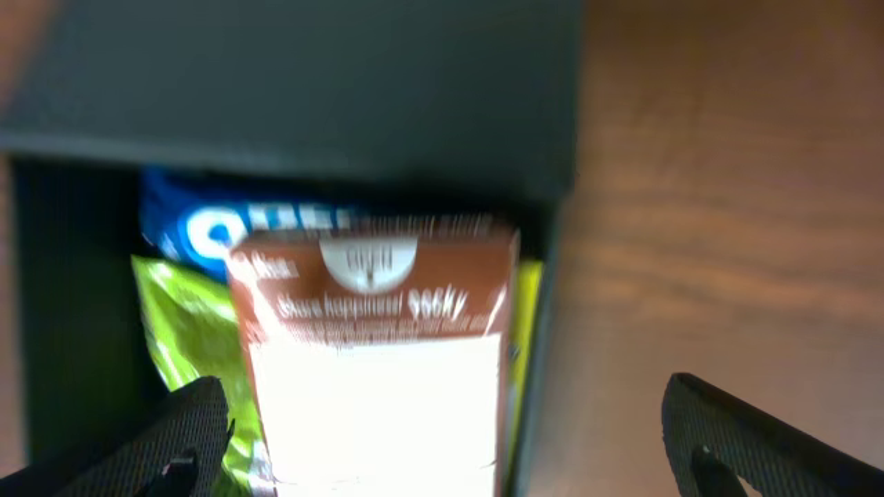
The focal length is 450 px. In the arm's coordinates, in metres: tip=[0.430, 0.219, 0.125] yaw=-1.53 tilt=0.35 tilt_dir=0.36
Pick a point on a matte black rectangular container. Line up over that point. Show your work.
Matte black rectangular container: at (391, 102)
Where the gripper would land: (451, 357)
Gap right in the picture ≈ -0.021 m
Gap up in the picture ≈ 0.075 m
Picture right, in the arm's axes = (cos(yaw), sin(yaw)) = (cos(-1.53), sin(-1.53)) = (0.041, -0.999)
Picture up, in the arm's axes = (-sin(yaw), cos(yaw)) = (0.999, 0.041)
Move = gap right × picture right + gap up × picture up = -0.021 × (0.041, -0.999) + 0.075 × (0.999, 0.041) = (0.074, 0.024) m
Target = tip + move = (0.430, 0.219) + (0.074, 0.024) = (0.504, 0.243) m
Distance to move = √(0.074² + 0.024²) = 0.078 m
Lined up before moving (within 0.02 m)? 0.078 ≥ 0.02, so no
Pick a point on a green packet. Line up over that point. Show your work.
Green packet: at (191, 332)
Where the gripper would land: (451, 357)
Gap right in the picture ≈ -0.124 m
Gap up in the picture ≈ -0.015 m, ignoring height (the point only appears above the landing spot because of the viewpoint)
Picture right, in the arm's axes = (cos(yaw), sin(yaw)) = (cos(-1.53), sin(-1.53)) = (0.041, -0.999)
Picture up, in the arm's axes = (-sin(yaw), cos(yaw)) = (0.999, 0.041)
Move = gap right × picture right + gap up × picture up = -0.124 × (0.041, -0.999) + (-0.015) × (0.999, 0.041) = (-0.020, 0.123) m
Target = tip + move = (0.430, 0.219) + (-0.020, 0.123) = (0.410, 0.342) m
Distance to move = √((-0.020)² + 0.123²) = 0.125 m
Lined up before moving (within 0.02 m)? 0.125 ≥ 0.02, so no
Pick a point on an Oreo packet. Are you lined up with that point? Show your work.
Oreo packet: at (200, 214)
Where the gripper would land: (451, 357)
Gap right in the picture ≈ -0.117 m
Gap up in the picture ≈ 0.038 m
Picture right, in the arm's axes = (cos(yaw), sin(yaw)) = (cos(-1.53), sin(-1.53)) = (0.041, -0.999)
Picture up, in the arm's axes = (-sin(yaw), cos(yaw)) = (0.999, 0.041)
Move = gap right × picture right + gap up × picture up = -0.117 × (0.041, -0.999) + 0.038 × (0.999, 0.041) = (0.033, 0.118) m
Target = tip + move = (0.430, 0.219) + (0.033, 0.118) = (0.463, 0.337) m
Distance to move = √(0.033² + 0.118²) = 0.123 m
Lined up (within 0.02 m)? 0.123 ≥ 0.02, so no
